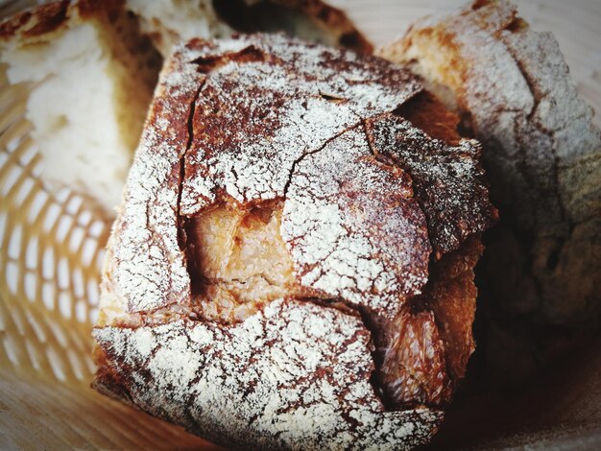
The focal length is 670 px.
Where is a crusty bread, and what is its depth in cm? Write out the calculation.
Location: (293, 251)
Edges: (278, 447), (307, 44)
Size in pixels = √((307 - 278)² + (447 - 44)²) = 404 px
Real size ≈ 10.5 cm
Depth = focal length × real size / size in pixels = 670 × 10.5 / 404 = 17.4 cm
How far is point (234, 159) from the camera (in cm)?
17.6
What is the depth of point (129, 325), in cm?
17.8
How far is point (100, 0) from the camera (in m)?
0.220
